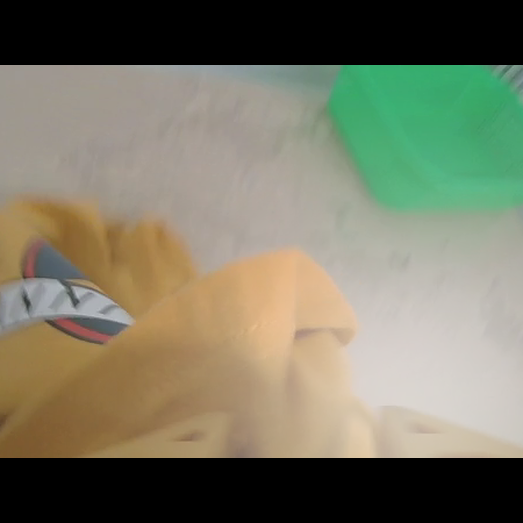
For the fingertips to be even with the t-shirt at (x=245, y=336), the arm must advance 16 mm.
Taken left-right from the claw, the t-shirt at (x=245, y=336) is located 13 mm left.
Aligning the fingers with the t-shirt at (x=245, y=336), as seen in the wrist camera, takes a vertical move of 12 mm up.
